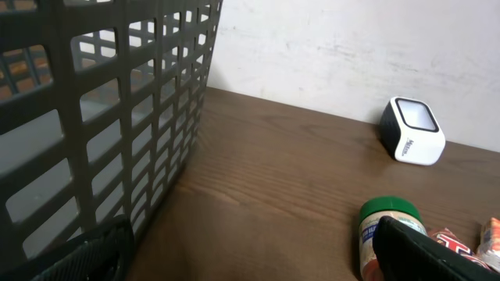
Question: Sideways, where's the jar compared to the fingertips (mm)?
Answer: Right 150 mm

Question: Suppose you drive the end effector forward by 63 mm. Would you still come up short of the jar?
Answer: Yes

